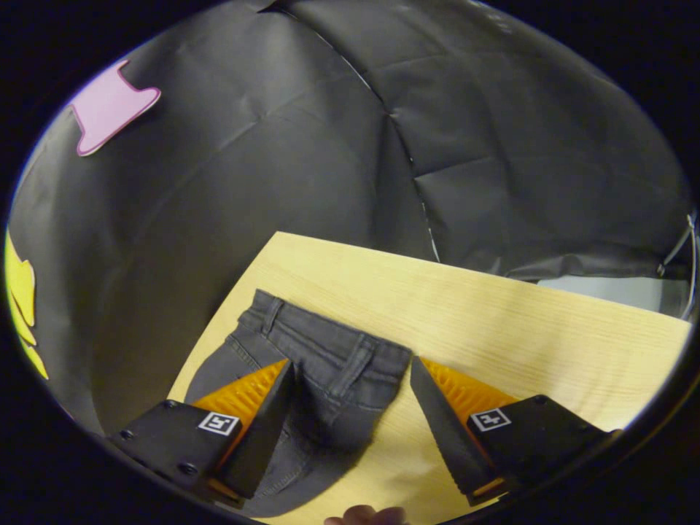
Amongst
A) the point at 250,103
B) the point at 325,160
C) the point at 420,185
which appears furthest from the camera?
the point at 420,185

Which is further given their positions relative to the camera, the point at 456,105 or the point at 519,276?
the point at 519,276

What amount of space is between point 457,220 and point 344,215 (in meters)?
0.385

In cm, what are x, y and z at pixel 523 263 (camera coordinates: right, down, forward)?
(66.8, 0.0, 72.4)

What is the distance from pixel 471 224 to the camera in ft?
2.120

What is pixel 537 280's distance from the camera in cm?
71.4

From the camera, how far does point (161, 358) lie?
278 mm

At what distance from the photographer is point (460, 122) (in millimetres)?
405

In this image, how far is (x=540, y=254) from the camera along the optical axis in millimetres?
661

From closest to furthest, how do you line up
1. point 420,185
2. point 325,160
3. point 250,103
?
point 250,103 < point 325,160 < point 420,185

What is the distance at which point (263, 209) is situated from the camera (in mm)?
363

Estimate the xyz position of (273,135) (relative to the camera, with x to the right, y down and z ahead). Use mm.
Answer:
(-127, -242, 324)

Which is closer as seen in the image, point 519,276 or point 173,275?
point 173,275

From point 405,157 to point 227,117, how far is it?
42.0 cm

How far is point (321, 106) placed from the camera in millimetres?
351

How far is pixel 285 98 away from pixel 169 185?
9.97 inches

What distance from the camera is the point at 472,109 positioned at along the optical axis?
1.193 ft

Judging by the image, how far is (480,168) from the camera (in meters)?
0.490

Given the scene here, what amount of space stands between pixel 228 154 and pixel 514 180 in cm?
65.9

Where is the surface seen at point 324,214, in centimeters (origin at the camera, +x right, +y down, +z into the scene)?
(-4.8, -10.3, 42.8)

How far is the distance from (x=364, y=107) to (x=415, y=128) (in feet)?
0.437

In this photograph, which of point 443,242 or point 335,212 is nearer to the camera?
point 335,212

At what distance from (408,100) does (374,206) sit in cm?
30.3
